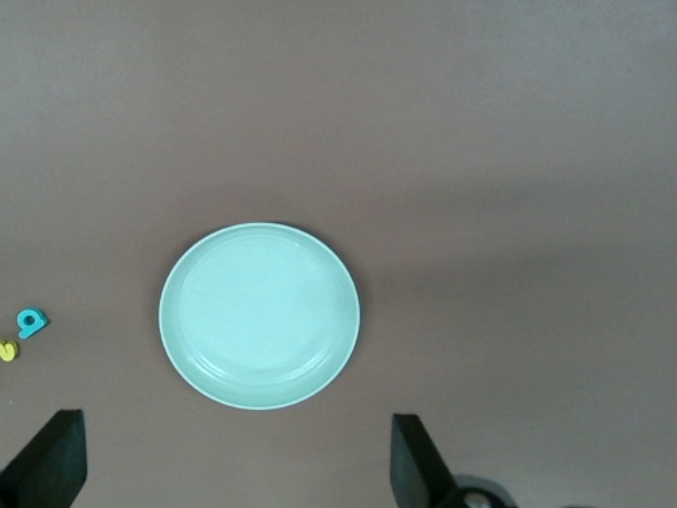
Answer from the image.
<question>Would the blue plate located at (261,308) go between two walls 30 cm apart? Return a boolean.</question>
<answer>True</answer>
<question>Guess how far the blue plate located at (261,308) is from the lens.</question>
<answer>53.2 cm</answer>
